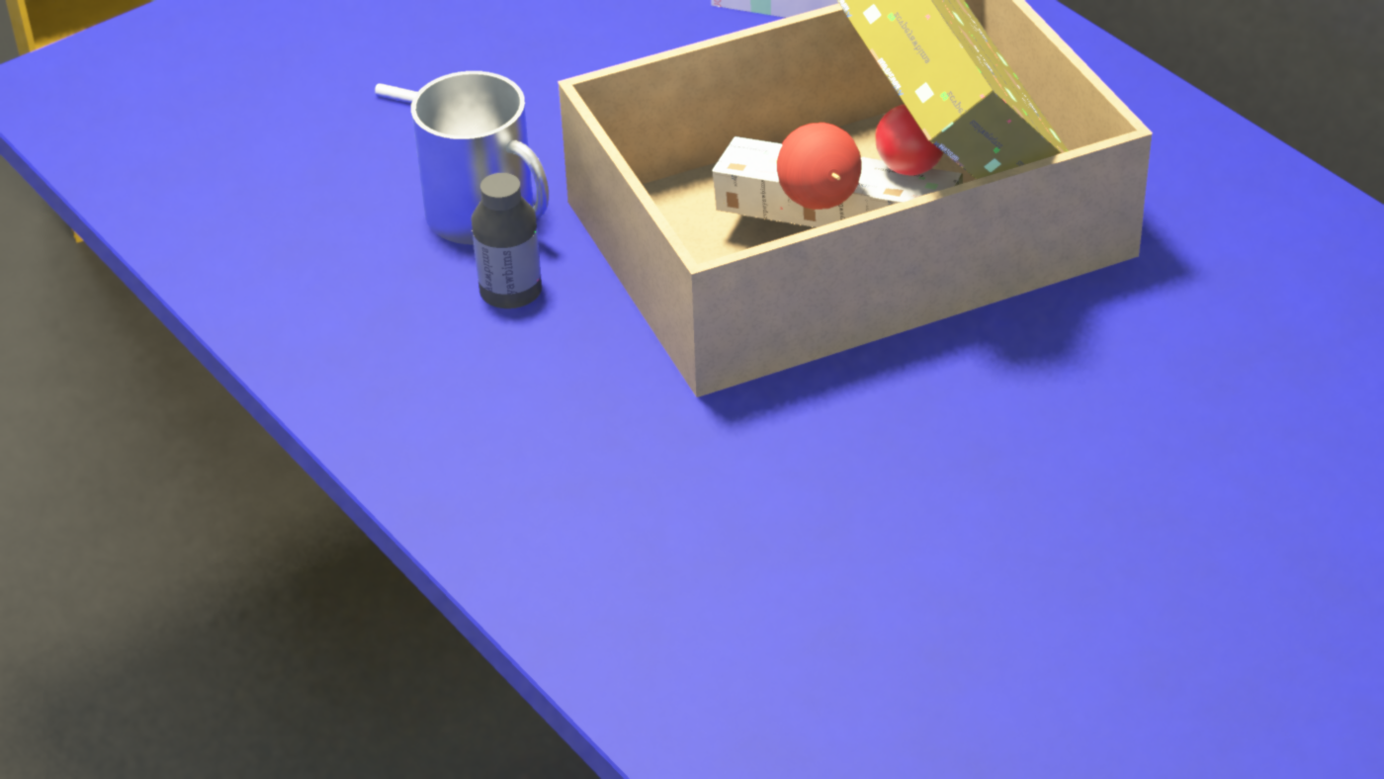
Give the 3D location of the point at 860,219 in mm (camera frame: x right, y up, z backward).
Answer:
(123, 124, -1896)

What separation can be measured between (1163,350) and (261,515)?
1312mm

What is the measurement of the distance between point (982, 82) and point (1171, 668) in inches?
17.28

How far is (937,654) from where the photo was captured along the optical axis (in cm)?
174.2

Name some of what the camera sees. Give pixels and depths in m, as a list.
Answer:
- mug (471, 156): 2.020 m
- bottle (505, 244): 1.976 m

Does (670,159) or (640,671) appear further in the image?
(670,159)

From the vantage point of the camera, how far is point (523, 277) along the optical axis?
200.2 centimetres

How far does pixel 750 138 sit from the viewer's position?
214.3 centimetres

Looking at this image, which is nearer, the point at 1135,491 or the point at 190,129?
the point at 1135,491

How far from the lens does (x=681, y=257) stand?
6.137ft

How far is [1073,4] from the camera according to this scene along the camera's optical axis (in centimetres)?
249.9

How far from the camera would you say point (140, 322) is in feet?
10.518

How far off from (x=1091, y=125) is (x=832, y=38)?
0.227 metres

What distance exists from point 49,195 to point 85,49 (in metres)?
0.191

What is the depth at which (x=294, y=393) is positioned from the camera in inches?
76.93

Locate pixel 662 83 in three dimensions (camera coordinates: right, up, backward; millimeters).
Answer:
(-23, 243, -2068)

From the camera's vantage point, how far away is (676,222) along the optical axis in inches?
82.15

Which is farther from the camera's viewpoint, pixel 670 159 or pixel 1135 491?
pixel 670 159
